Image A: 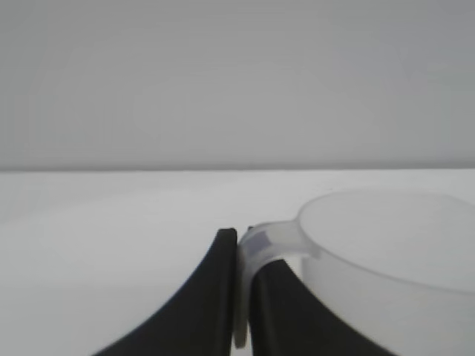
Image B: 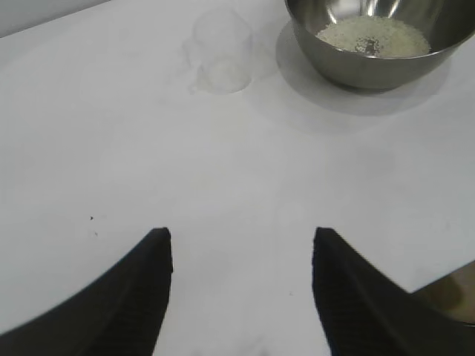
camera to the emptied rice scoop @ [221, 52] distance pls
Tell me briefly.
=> Close to 44.0 cm.
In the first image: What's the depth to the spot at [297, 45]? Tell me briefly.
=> 34.1 cm or so.
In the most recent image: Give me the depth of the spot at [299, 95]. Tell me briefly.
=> 46.0 cm, roughly.
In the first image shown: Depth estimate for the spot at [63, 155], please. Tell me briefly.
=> Roughly 41.2 cm from the viewpoint.
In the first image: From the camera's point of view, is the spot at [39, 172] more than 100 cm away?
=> no
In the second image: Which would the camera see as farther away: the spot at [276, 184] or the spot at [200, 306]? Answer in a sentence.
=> The spot at [276, 184], it's more distant.
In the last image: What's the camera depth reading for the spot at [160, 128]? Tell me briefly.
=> 44.8 cm or so.
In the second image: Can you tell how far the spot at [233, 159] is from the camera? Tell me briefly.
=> Maybe 42.0 cm.
